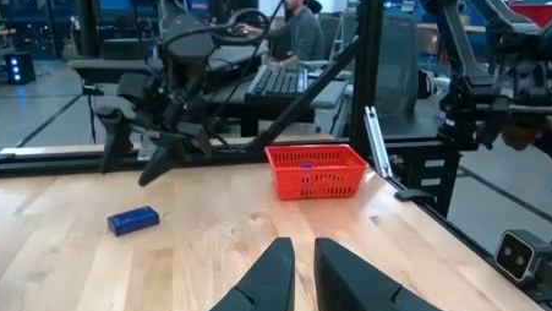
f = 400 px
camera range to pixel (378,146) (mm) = 744
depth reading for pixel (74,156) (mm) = 751
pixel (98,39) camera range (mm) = 1101
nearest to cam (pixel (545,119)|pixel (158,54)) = pixel (158,54)
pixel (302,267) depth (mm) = 450
